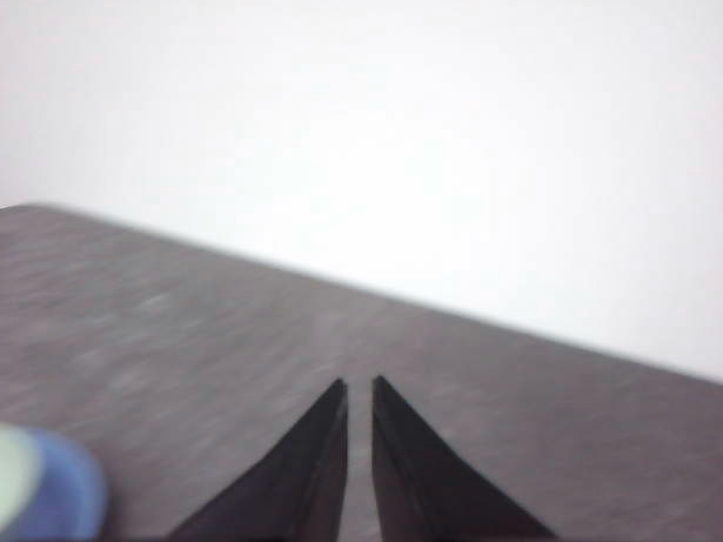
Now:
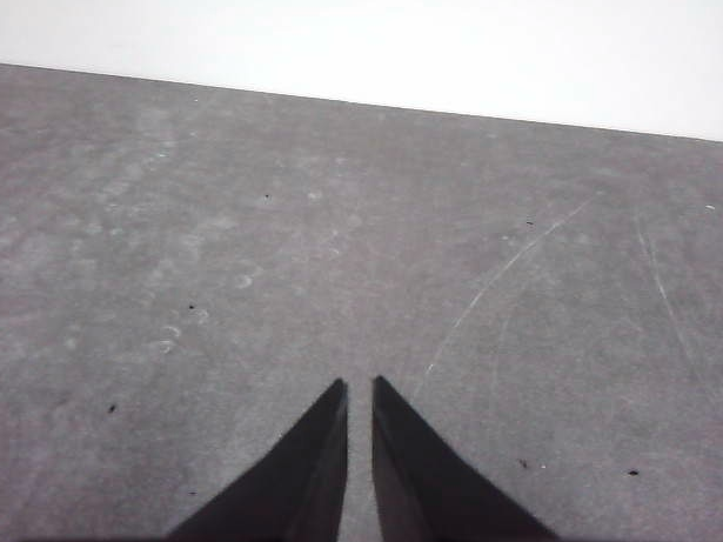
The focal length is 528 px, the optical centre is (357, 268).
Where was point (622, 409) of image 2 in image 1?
out of view
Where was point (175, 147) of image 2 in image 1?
[343, 359]
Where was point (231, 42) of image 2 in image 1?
[400, 263]
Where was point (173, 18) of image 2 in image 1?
[358, 240]
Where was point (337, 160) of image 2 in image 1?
[477, 393]
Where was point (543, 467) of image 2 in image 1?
out of view
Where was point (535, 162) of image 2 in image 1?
[674, 425]
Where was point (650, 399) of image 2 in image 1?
out of view
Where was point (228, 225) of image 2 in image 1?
hidden
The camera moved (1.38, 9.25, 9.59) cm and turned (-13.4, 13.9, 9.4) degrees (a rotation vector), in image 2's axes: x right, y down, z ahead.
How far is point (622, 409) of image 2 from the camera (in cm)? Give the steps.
Match in image 1: out of view, so can't triangulate
Depth by eye ≈ 28.4 cm
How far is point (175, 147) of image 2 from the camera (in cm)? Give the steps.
Match in image 1: (343, 359)
Lens distortion: small
Without the rotation = (343, 359) rotated by (13.4, -13.9, -9.4) degrees = (218, 247)
Parallax in y = 247 − 147 = 100 px
Pixels from centre = 247 − 268 = -21 px
Depth = (focal length × move down − pixels from centre × move ahead) ÷ parallax = (528 × 9.25 − (-21) × 9.59) ÷ 100 = (4884 − (-201.39)) ÷ 100 = 5085.39 ÷ 100 = 50.9 cm
